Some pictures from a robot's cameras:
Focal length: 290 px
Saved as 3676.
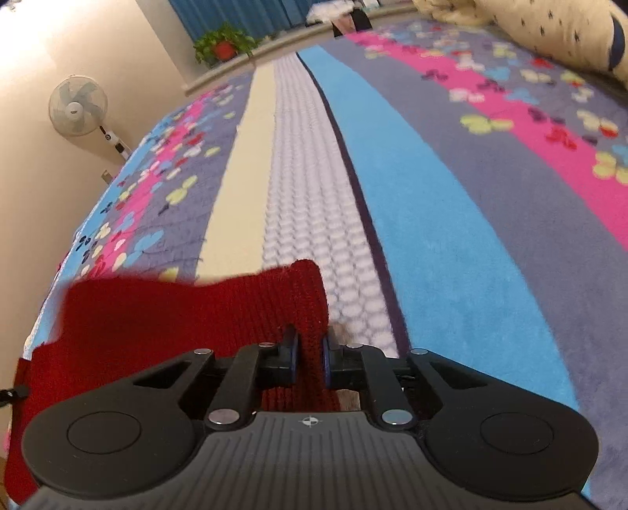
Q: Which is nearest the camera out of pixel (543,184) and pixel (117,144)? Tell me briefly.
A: Pixel (543,184) is nearer.
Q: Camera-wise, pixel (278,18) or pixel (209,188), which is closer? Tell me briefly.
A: Pixel (209,188), I think.
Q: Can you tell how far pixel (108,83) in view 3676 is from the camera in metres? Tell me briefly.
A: Its depth is about 1.391 m.
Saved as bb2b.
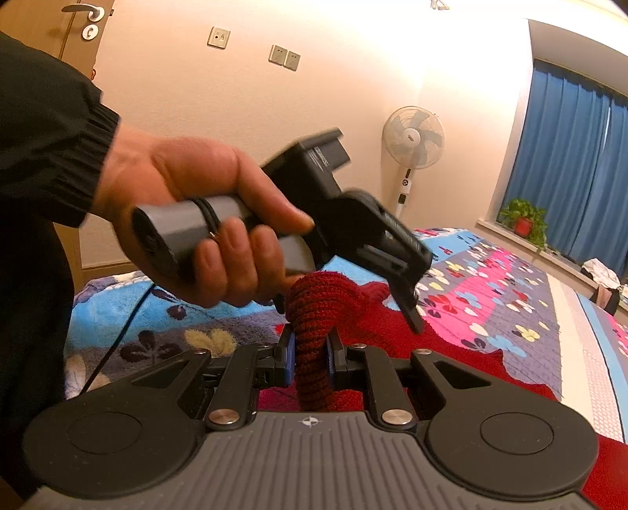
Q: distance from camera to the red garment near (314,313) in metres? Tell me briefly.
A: That's 0.127 m.
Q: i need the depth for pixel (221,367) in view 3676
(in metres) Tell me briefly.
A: Estimated at 0.085 m.
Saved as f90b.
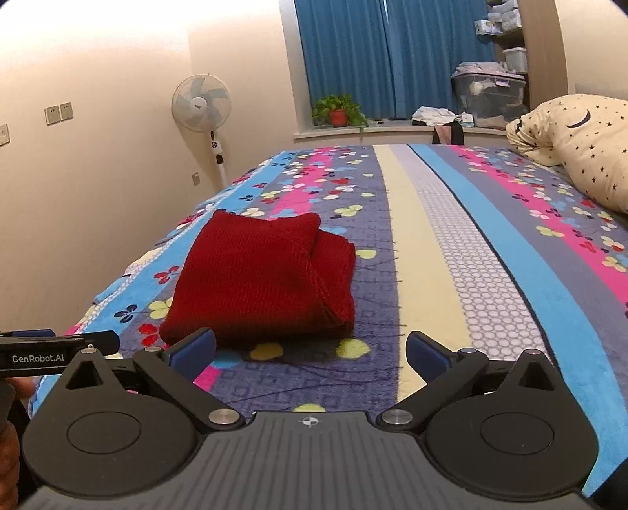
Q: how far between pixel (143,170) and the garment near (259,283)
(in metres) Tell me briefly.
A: Roughly 1.698 m in a straight line.
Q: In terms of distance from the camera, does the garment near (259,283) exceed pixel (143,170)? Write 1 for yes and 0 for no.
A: 0
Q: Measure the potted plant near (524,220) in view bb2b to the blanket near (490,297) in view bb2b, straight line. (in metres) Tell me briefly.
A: My estimate is 1.678 m.
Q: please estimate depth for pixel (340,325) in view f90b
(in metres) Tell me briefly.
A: The depth is 0.362 m.
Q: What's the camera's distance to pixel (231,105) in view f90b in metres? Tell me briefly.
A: Approximately 2.044 m.
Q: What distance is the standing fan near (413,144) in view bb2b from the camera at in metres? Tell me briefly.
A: About 1.842 m from the camera.
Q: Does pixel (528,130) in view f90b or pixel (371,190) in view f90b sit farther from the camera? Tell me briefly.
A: My answer is pixel (528,130) in view f90b.
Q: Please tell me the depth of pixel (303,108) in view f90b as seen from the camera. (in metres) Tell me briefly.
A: The camera is 2.305 m from pixel (303,108) in view f90b.
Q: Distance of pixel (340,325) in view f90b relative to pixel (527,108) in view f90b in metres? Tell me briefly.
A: My estimate is 2.535 m.
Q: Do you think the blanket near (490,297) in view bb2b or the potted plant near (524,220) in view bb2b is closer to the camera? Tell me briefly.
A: It's the blanket.
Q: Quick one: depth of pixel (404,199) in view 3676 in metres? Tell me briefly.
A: Around 0.284 m.
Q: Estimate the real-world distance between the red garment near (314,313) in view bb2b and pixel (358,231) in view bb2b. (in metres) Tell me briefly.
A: Close to 0.111 m.
